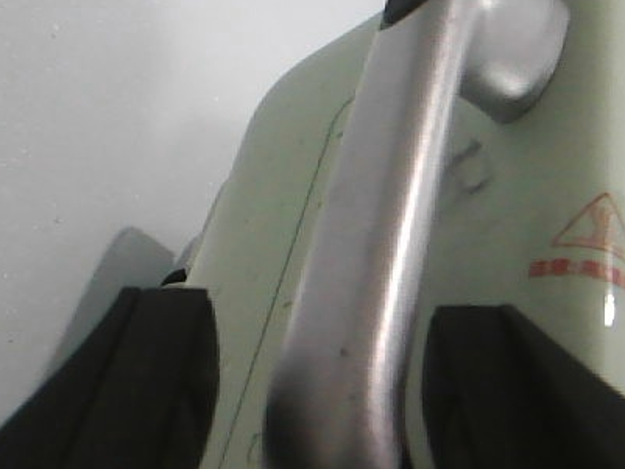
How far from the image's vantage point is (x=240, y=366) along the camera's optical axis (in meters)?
0.192

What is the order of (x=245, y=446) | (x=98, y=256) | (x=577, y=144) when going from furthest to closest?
1. (x=98, y=256)
2. (x=245, y=446)
3. (x=577, y=144)

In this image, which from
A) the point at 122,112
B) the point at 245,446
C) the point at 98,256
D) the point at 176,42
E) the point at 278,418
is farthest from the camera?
the point at 176,42

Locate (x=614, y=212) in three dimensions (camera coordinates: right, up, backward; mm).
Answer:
(53, 4, -133)

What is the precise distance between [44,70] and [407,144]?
263mm

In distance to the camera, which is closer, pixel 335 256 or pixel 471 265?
pixel 335 256

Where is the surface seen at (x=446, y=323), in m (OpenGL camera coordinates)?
(0.019, -0.012, -0.109)

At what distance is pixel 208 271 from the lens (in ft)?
0.769

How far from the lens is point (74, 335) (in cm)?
32.2

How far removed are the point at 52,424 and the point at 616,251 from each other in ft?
0.303

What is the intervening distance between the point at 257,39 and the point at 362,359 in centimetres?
36.6

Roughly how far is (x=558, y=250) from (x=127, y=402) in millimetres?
77

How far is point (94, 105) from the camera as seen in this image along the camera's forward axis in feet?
1.143

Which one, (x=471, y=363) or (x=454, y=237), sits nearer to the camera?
(x=471, y=363)

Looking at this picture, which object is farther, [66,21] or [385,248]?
[66,21]

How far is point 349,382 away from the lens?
0.319 feet

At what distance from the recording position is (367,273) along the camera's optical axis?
0.103 meters

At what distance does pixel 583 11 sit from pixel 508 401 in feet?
0.325

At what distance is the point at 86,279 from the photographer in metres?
0.330

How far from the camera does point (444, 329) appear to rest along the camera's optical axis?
0.108 meters

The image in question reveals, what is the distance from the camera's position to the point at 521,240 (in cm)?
13.7

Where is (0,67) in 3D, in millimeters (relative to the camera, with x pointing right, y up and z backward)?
(-129, 69, -318)

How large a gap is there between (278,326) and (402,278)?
0.294 ft
